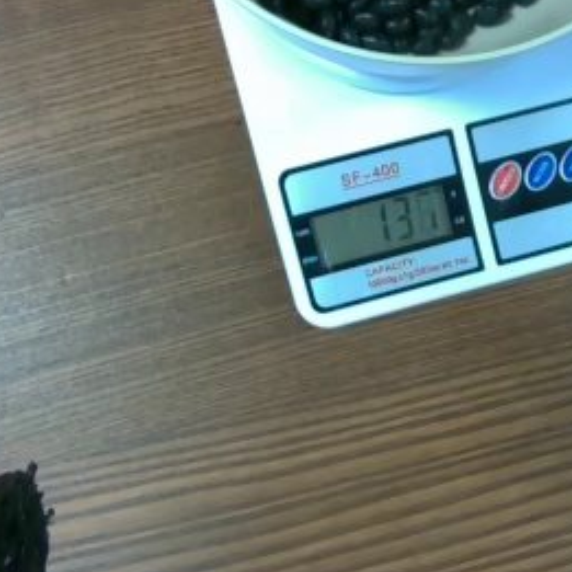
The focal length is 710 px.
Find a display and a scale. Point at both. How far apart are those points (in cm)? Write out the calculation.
Display: pixel (397, 222), depth ≈ 27.1 cm
Scale: pixel (445, 189), depth ≈ 27.2 cm
Offset in the image plane ≈ 2.2 cm
Depth offset = 27.2 - 27.1 = 0.1 cm
Straight-line distance = √(offset in the image plane² + depth offset²) = √(2.2² + 0.1²) = 2.2 cm
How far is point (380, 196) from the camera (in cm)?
26.9
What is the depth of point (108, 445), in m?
0.279
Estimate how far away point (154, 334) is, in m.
0.281
